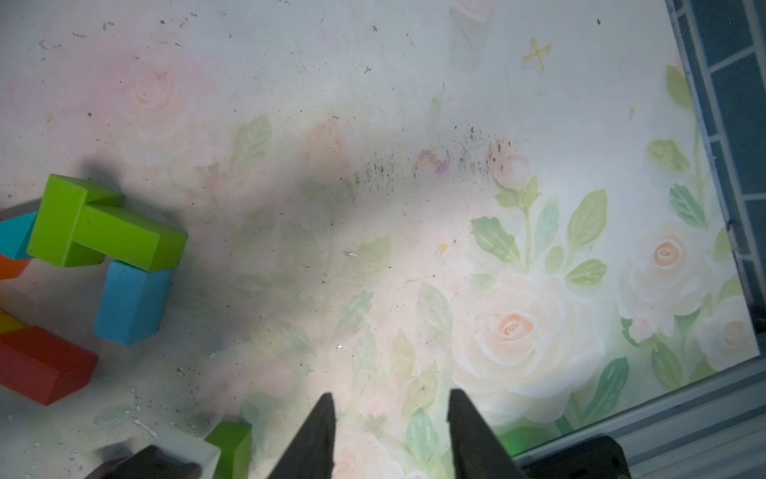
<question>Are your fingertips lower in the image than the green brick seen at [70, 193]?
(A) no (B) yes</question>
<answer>B</answer>
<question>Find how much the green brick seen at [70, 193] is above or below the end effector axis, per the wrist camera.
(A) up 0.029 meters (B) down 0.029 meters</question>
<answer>A</answer>
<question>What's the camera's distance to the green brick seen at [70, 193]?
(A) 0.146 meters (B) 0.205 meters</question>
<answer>B</answer>
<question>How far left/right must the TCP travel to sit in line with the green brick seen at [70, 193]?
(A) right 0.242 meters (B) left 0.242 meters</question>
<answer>B</answer>
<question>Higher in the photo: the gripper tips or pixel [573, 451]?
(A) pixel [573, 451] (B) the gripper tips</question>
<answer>B</answer>
